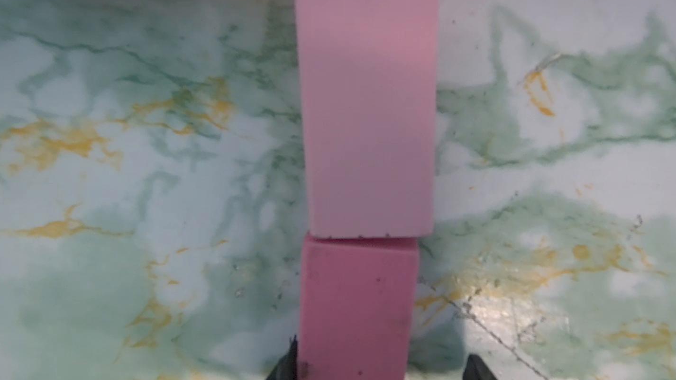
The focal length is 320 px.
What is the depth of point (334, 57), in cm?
6.5
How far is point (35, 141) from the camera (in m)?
0.084
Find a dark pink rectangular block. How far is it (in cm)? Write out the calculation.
Position in the image: (356, 347)
Endpoints: (298, 344), (407, 350)
Size in pixels = √((407 − 298)² + (350 − 344)²) = 109 px
Actual size ≈ 2.7 cm
Depth = focal length × actual size / size in pixels = 320 × 2.7 / 109 = 7.9 cm
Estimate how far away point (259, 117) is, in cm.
8.4
